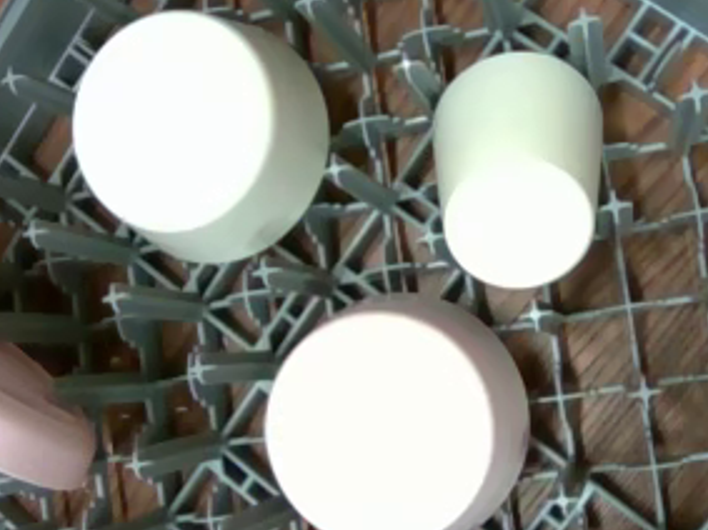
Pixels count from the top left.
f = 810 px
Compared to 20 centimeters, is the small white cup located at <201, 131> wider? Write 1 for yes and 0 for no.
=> 0
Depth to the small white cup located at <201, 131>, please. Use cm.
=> Approx. 35.5 centimeters
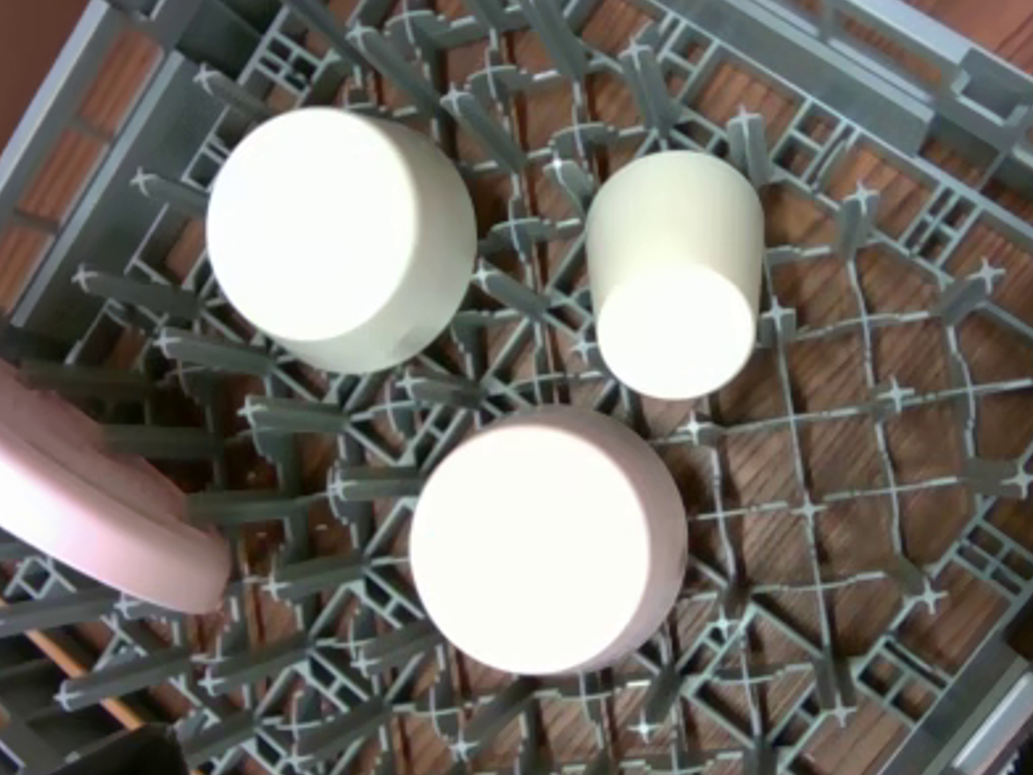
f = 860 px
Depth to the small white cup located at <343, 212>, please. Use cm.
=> Approx. 35.4 centimeters
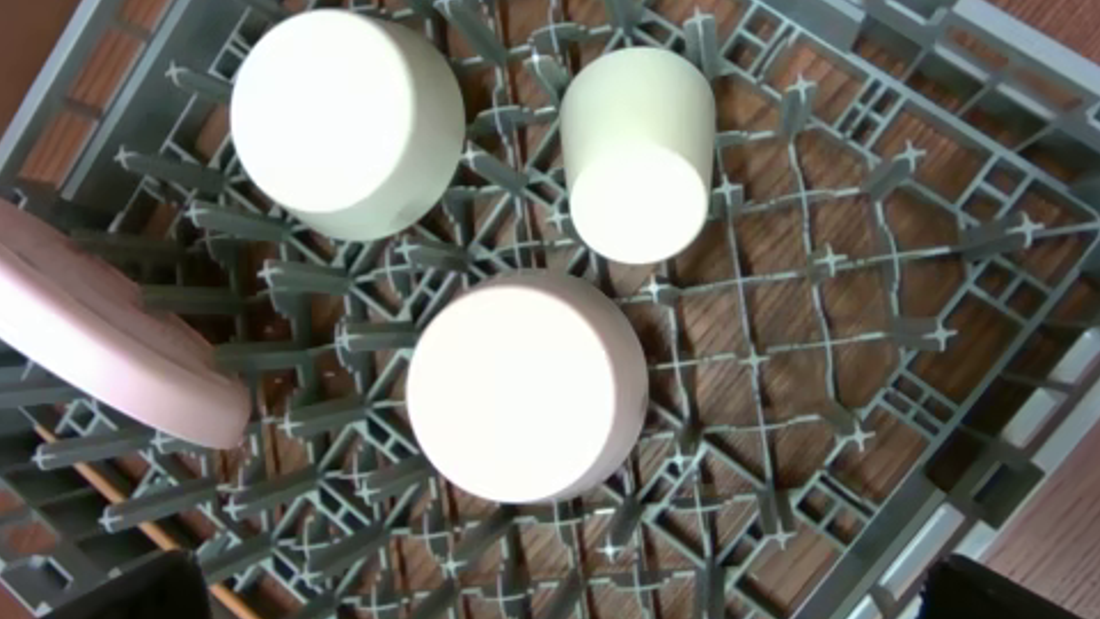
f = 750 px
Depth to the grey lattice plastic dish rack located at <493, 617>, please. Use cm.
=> Approx. 42.1 centimeters
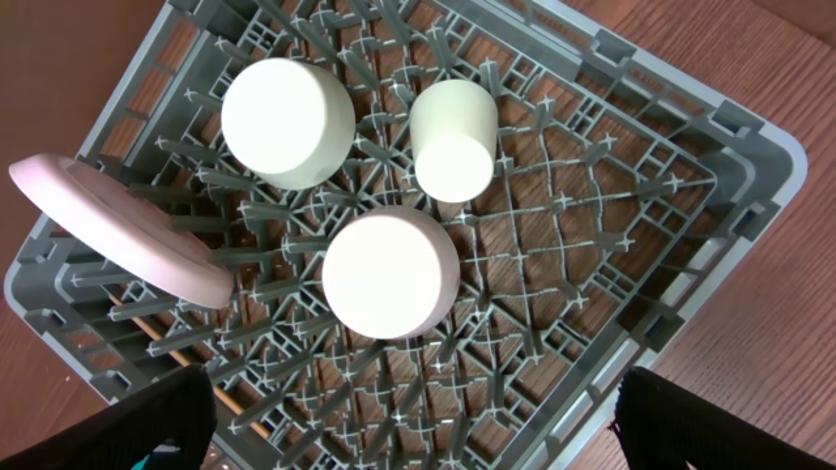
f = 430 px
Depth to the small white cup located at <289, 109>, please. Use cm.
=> Approx. 35.4 centimeters
